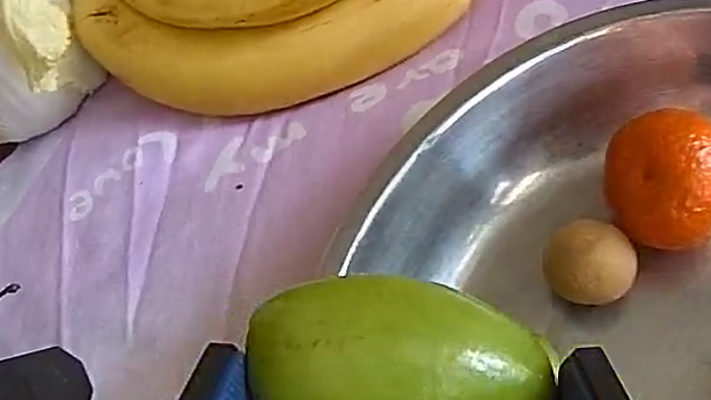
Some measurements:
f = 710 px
If a fog effect that thickens with distance were added to this image, which of the small tan round fruit at (589,263) or the green fruit at (402,376) would look more washed out? the small tan round fruit
For an observer way out past the green fruit at (402,376) and the small tan round fruit at (589,263), facing the camera, which would be the background object, the green fruit at (402,376) or the small tan round fruit at (589,263)? the green fruit
Which half of the frame is the better place to drop a tool that must not touch the small tan round fruit at (589,263), left or right? left
If this photo were flipped horizontally, which side of the small tan round fruit at (589,263) would the green fruit at (402,376) appear on, right or left? right
